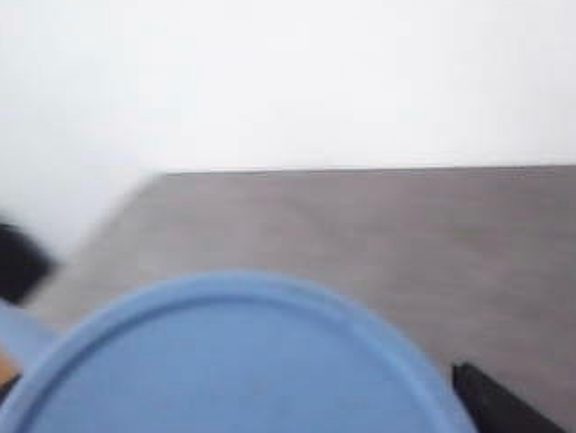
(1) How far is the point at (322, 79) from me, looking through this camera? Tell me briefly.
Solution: The point at (322, 79) lies at roughly 0.740m from the camera.
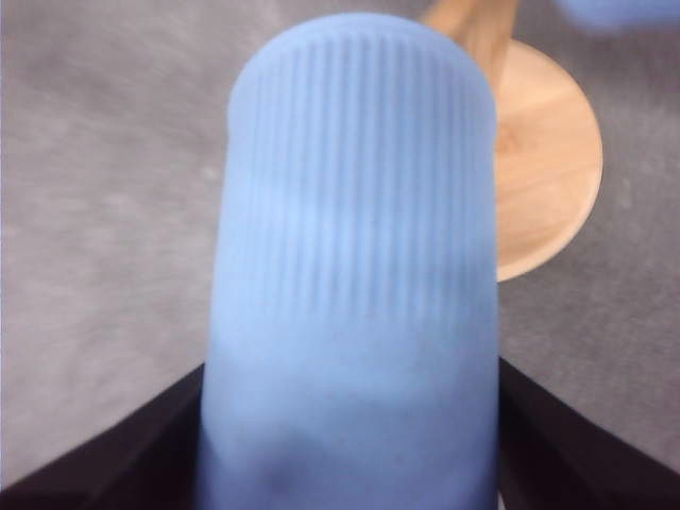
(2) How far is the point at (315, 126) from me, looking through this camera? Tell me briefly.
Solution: The point at (315, 126) lies at roughly 0.081m from the camera.
